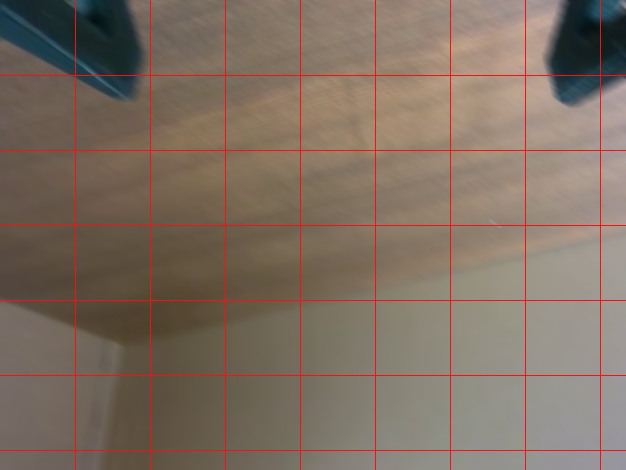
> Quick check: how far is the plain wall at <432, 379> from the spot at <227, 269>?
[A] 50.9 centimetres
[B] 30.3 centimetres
B
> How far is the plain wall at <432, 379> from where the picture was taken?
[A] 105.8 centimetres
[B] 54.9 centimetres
B
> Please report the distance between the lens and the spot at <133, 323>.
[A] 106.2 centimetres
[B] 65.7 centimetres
B
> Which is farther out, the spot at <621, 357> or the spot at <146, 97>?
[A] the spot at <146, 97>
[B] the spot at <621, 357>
B
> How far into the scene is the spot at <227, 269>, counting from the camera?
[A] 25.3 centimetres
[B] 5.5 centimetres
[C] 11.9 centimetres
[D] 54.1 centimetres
D
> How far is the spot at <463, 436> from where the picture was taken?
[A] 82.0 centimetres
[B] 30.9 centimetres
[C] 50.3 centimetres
C
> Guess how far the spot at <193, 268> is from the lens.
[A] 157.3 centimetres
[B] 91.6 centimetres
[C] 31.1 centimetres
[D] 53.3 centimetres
D
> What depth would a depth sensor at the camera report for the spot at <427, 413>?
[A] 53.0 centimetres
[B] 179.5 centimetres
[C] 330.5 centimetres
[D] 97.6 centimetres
A
